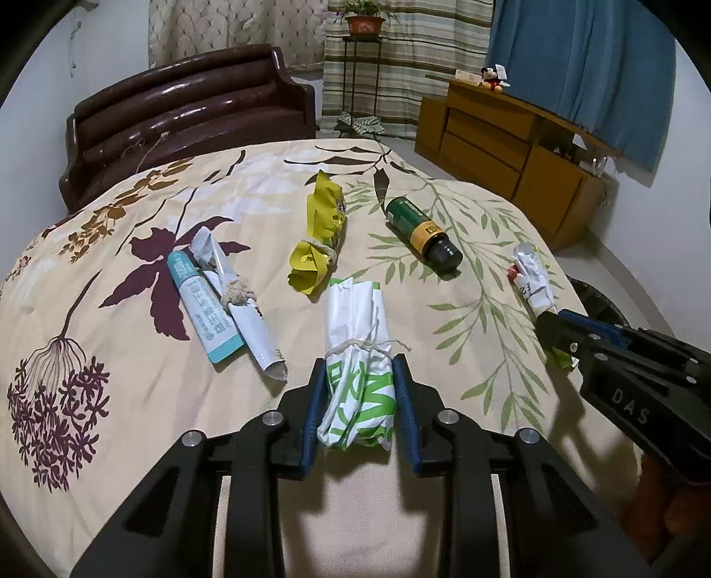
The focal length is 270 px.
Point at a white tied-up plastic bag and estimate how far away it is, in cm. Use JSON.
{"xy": [359, 370], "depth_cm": 10.4}
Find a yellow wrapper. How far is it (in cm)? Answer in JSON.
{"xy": [309, 262], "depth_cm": 16.0}
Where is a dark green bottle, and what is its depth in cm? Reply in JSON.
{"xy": [428, 239], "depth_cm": 17.7}
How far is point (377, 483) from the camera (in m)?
0.10
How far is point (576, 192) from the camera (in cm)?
91.2
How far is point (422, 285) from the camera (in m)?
0.17
